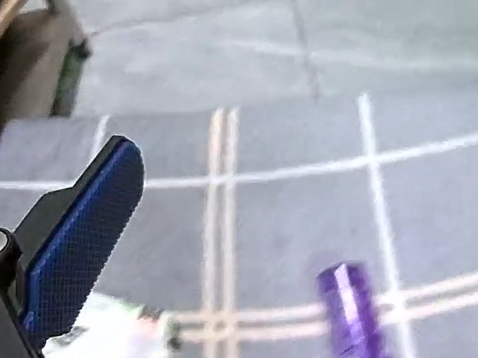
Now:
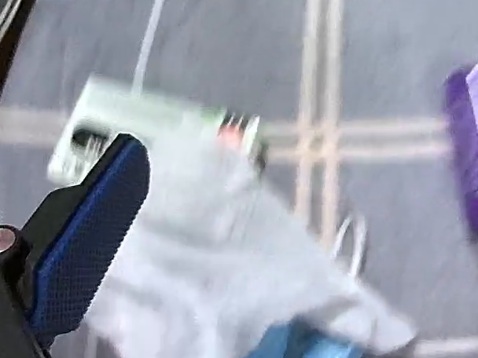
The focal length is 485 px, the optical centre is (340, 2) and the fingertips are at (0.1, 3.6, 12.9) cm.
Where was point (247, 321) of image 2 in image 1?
out of view
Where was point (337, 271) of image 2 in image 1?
out of view
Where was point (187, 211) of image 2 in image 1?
out of view
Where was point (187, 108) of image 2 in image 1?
[111, 302]
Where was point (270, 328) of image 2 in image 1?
out of view
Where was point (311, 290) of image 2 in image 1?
out of view
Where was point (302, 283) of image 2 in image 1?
out of view
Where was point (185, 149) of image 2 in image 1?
[112, 334]
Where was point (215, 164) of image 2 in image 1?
[137, 345]
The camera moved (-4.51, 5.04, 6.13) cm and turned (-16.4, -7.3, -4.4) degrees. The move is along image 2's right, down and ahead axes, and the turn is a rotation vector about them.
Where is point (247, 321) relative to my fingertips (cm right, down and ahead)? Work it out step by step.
Same point in image 1: out of view, so can't triangulate
Depth ≈ 17.6 cm
Right of the camera ≈ -4.1 cm
Down from the camera ≈ 14.0 cm
From the fingertips = (right, down, depth) − fingertips = (-4.1, 14.0, 17.6) − (0.1, 3.6, 12.9) = (-4.2, 10.4, 4.7) cm
Between the fingers? no
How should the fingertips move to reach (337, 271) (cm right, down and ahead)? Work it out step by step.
Same point in image 1: out of view, so can't triangulate
Depth ≈ 20.4 cm
Right of the camera ≈ -0.1 cm
Down from the camera ≈ 12.7 cm
From the fingertips = (right, down, depth) − fingertips = (-0.1, 12.7, 20.4) − (0.1, 3.6, 12.9) = (-0.2, 9.1, 7.5) cm
Between the fingers? no
